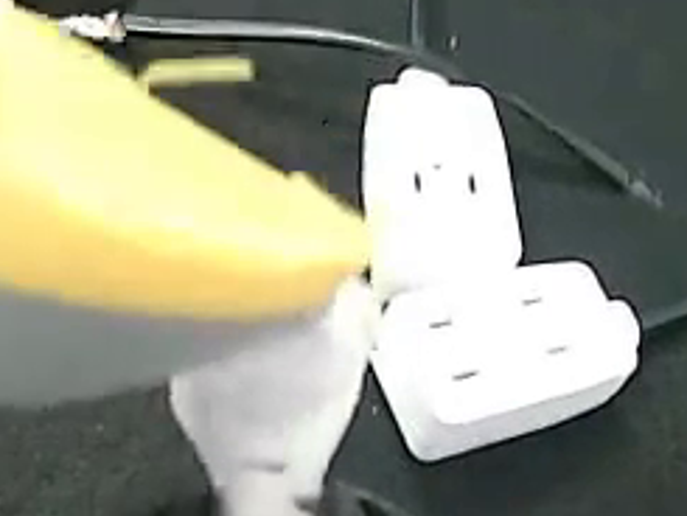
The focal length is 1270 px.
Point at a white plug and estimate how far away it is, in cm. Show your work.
Position in the image: (500, 357)
Opposite edges: (383, 388), (633, 313)
Apparent size = sqrt((633 - 383)^2 + (388 - 313)^2) = 261 px
Actual size: about 5.4 cm
Depth = focal length * actual size / apparent size = 1270 * 5.4 / 261 = 26.3 cm
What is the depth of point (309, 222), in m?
0.11
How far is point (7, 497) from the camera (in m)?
0.25
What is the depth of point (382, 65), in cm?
31.2
